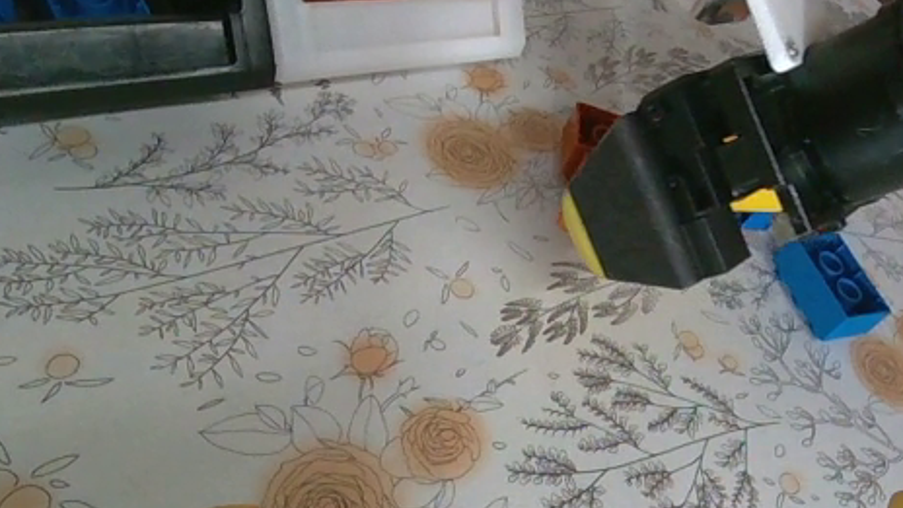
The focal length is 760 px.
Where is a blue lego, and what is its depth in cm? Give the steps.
Location: (833, 283)
Endpoints: (796, 240), (860, 333)
Size in the image = √((860 - 796)² + (333 - 240)²) = 113 px
Physical size ≈ 5.1 cm
Depth = focal length · physical size / size in the image = 760 · 5.1 / 113 = 34.3 cm
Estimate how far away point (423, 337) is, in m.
0.27
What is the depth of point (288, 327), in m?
0.26
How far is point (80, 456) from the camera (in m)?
0.21
